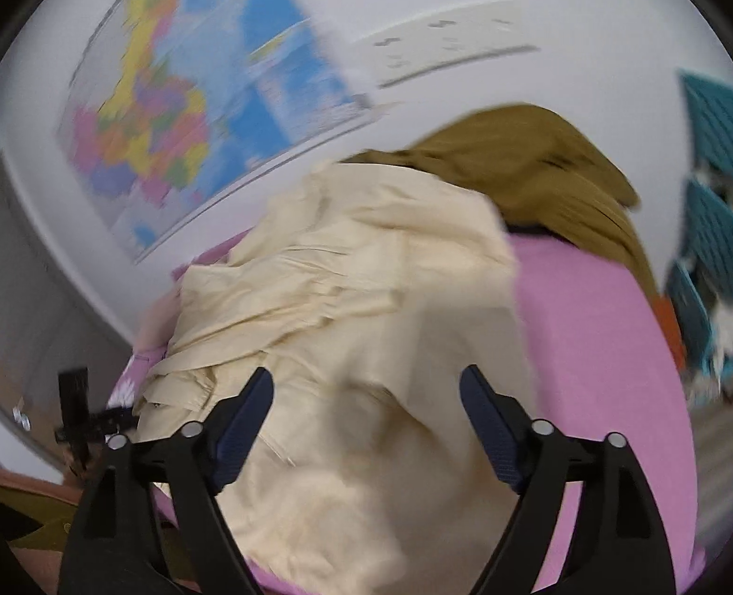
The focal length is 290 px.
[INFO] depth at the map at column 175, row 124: 418 millimetres.
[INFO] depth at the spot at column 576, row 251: 224 millimetres.
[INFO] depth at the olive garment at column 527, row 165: 240 millimetres.
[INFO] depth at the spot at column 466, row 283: 241 millimetres.
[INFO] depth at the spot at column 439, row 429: 174 millimetres.
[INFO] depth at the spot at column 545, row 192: 225 millimetres.
